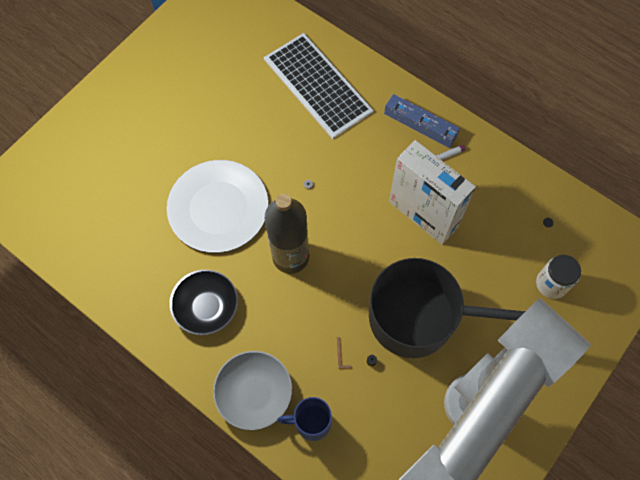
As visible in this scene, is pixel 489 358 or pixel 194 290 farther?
pixel 194 290

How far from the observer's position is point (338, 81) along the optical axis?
6.125 ft

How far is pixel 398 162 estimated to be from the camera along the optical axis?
5.107 feet

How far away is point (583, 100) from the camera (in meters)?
2.845

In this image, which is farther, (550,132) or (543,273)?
(550,132)

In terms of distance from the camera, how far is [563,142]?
2.776m

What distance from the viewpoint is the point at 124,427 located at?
2.392 meters

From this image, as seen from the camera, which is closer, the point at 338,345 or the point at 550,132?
the point at 338,345

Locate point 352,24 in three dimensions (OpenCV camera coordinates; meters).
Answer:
(0.135, -0.893, 2.991)

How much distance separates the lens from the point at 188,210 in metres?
1.745

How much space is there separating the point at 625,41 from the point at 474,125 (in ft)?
4.921

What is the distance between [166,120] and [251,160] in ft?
0.821

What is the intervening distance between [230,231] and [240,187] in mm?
118

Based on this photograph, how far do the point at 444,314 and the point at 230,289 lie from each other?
19.34 inches

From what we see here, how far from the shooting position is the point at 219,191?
1.764 metres

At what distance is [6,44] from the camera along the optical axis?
9.741ft

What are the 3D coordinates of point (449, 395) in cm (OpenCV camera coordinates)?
(27.7, 33.3, 154.5)

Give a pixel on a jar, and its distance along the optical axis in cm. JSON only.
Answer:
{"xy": [558, 276], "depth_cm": 157.0}
